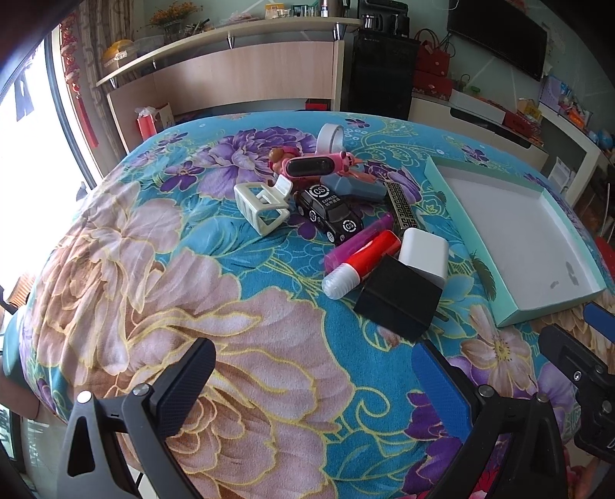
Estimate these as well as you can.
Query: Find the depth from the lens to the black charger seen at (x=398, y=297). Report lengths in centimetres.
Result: 14.4
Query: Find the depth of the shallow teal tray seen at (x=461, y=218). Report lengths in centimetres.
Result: 20.3
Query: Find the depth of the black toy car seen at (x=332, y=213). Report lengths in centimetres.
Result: 19.7
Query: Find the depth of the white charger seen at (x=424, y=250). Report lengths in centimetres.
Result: 17.1
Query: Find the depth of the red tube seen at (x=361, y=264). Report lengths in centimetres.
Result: 16.9
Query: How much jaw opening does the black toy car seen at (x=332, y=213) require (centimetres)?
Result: 3.4
